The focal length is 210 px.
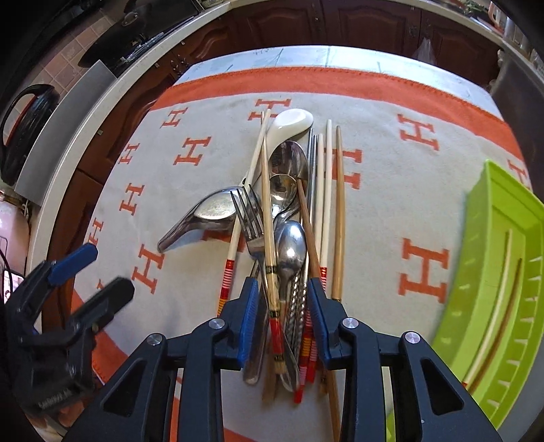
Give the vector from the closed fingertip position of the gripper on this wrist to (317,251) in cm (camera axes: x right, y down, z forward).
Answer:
(2.6, -2.3, 2.7)

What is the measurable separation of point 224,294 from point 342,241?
4.00 inches

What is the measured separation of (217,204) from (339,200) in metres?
0.102

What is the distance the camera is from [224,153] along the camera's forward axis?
214mm

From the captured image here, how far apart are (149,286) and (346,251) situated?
20.0cm

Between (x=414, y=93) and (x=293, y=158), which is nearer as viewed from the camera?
(x=293, y=158)

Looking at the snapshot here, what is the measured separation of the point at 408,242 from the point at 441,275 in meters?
0.041

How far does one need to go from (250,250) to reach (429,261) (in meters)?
0.146

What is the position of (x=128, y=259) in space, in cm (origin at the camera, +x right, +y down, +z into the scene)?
(-18.7, 3.2, 20.5)

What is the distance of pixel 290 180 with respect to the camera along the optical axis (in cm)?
16.6

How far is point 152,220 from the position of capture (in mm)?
212

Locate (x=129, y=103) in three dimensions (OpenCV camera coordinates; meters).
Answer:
(-0.365, -0.311, 0.326)

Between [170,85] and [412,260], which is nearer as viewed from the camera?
[412,260]

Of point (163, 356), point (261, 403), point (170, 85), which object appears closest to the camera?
point (163, 356)

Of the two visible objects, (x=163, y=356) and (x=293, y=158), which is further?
(x=293, y=158)

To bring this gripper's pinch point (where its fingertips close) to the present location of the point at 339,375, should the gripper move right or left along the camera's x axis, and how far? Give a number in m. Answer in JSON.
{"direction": "right", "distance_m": 0.043}

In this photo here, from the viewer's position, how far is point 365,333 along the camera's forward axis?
0.222 feet

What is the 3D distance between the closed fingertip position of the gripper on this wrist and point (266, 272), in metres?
0.023

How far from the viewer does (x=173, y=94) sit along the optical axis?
30.9 cm

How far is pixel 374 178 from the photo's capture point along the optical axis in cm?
16.7

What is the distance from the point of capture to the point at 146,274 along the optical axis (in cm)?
19.2

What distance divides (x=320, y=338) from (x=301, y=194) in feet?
0.380

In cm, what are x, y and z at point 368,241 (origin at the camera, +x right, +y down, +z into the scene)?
(6.8, 0.6, 15.3)

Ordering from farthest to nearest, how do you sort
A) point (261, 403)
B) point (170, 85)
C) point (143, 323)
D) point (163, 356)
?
point (170, 85) > point (143, 323) > point (261, 403) > point (163, 356)

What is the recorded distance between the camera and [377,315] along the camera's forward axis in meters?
0.135

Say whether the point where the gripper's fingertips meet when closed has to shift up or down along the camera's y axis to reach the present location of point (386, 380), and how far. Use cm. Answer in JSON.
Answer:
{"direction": "down", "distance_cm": 7.8}

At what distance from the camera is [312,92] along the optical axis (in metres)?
0.217
